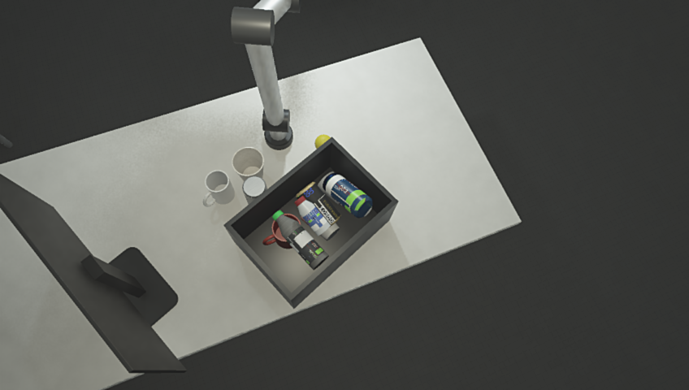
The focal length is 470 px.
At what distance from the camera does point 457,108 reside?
1.55m

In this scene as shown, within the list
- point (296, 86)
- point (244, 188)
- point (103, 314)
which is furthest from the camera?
point (296, 86)

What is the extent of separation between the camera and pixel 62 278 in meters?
0.84

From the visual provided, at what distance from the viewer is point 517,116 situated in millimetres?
2323

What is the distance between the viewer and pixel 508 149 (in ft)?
7.40

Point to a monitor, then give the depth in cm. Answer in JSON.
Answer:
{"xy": [99, 283], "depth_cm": 103.7}

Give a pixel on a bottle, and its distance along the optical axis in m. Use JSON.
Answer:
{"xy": [312, 215], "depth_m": 1.207}

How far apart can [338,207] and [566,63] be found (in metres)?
1.75

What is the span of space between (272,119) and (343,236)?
39.3 cm

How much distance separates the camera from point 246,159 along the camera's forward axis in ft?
4.57

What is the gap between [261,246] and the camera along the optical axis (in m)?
1.34

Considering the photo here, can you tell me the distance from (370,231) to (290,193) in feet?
0.86

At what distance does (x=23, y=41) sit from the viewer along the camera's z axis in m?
2.31

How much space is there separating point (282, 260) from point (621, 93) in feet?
6.77

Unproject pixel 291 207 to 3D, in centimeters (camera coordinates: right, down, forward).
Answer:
(-15.9, 3.8, 139.2)

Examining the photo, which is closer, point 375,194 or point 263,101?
point 263,101

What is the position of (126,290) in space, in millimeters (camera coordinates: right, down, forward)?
(-550, 241, 1174)

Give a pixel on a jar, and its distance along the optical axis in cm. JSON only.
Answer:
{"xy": [347, 195], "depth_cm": 124.6}

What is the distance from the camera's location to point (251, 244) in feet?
4.41

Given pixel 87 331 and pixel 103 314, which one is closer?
pixel 103 314
